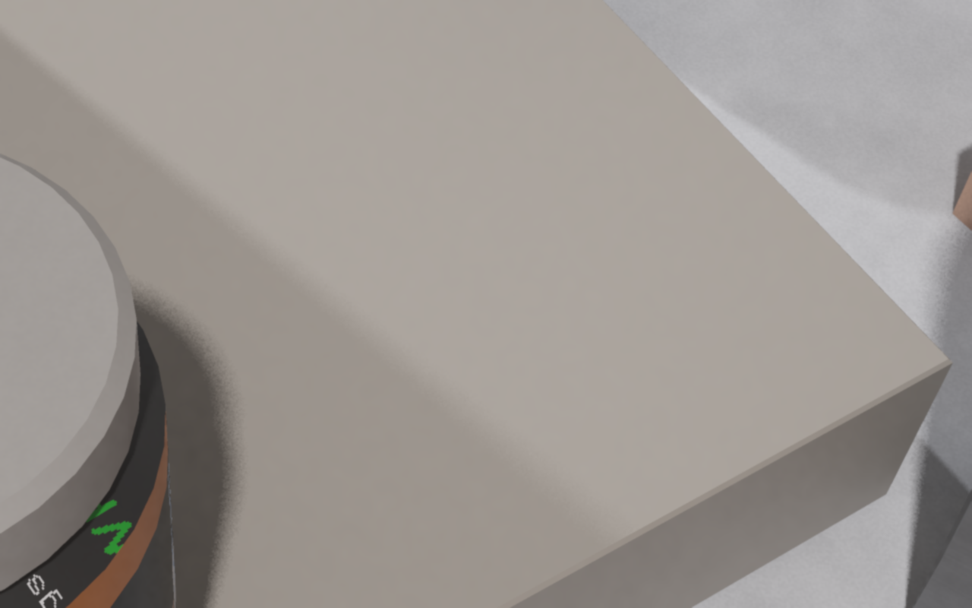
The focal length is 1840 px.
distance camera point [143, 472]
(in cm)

around 22.3 cm

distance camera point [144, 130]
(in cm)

around 37.3 cm

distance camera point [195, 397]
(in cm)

around 33.3 cm

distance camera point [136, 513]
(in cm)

around 22.1 cm

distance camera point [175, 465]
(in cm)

around 32.4 cm

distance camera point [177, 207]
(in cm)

around 36.1 cm

